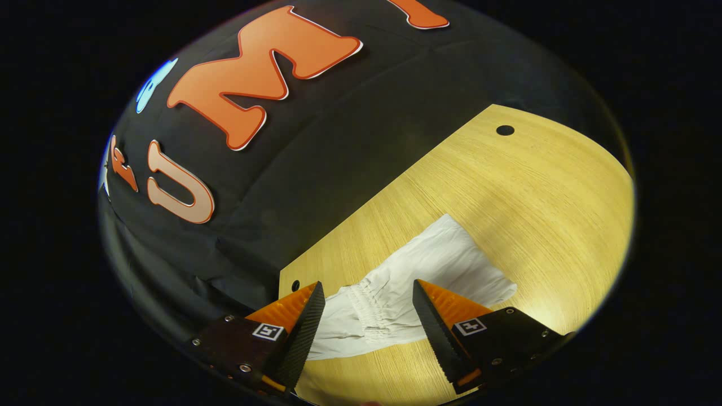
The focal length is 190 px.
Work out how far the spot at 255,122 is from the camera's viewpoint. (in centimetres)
Approximately 27.0 centimetres

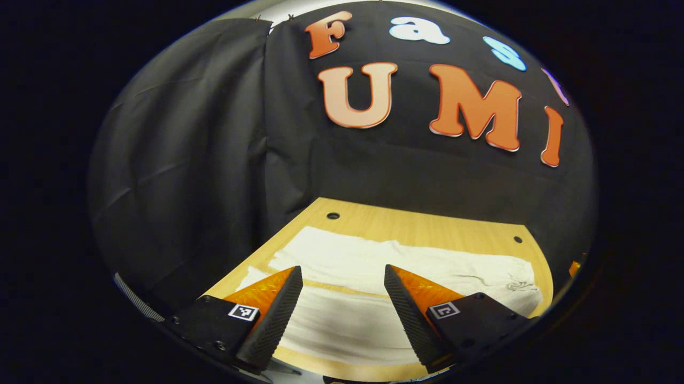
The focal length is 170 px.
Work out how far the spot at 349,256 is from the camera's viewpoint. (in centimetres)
Approximately 48.1 centimetres

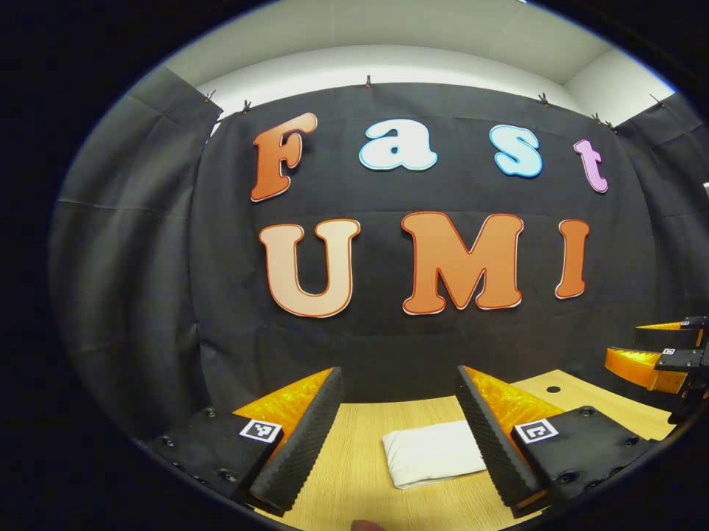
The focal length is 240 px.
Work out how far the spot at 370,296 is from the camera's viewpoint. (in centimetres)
Approximately 61.8 centimetres

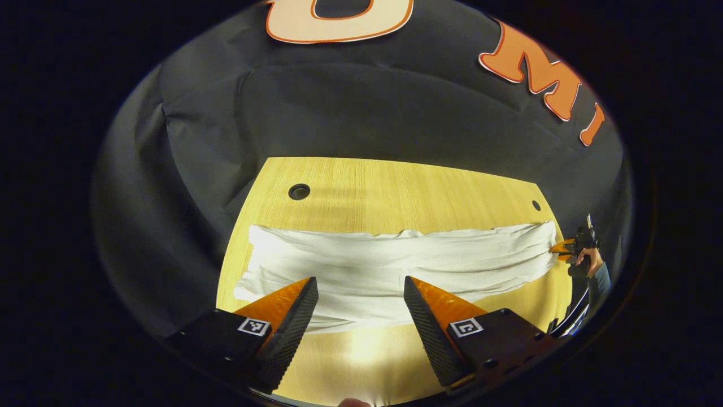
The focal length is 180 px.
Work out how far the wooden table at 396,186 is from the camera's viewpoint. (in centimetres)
Approximately 48.6 centimetres

